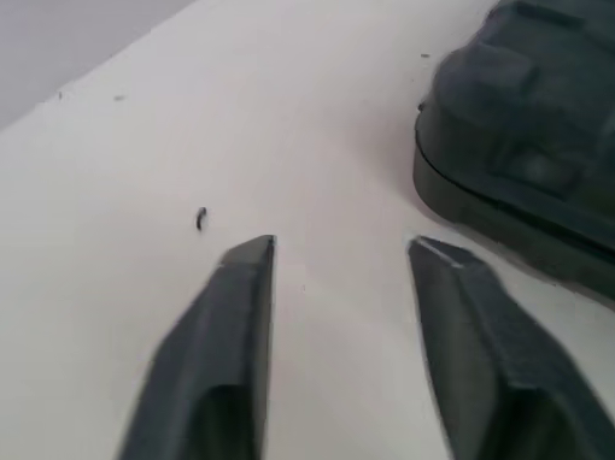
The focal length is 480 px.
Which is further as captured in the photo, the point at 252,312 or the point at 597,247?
the point at 597,247

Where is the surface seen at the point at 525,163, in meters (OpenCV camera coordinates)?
(0.073, -0.023, 0.161)

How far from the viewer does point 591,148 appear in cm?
15.0

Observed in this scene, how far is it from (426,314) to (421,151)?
109 mm

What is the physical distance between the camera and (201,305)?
0.071m

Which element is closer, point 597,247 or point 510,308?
point 510,308

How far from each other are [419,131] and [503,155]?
3.6 centimetres

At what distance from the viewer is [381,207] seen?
0.641 ft

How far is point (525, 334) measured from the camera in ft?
0.221

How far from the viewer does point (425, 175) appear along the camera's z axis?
186mm

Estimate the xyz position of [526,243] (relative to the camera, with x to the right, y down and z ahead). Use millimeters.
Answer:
(79, 5, 174)

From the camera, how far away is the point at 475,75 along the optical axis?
16.8 cm

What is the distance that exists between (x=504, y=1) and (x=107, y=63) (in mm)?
207

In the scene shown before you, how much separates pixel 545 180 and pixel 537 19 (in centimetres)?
7.0

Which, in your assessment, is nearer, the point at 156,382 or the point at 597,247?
the point at 156,382

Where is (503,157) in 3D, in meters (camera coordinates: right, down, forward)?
(0.067, -0.025, 0.165)

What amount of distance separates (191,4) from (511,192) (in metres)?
0.234

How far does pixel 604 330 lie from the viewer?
167mm

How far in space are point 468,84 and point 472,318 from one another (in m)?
0.121

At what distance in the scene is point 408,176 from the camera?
0.204 metres

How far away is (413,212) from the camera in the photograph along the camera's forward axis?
19.6cm
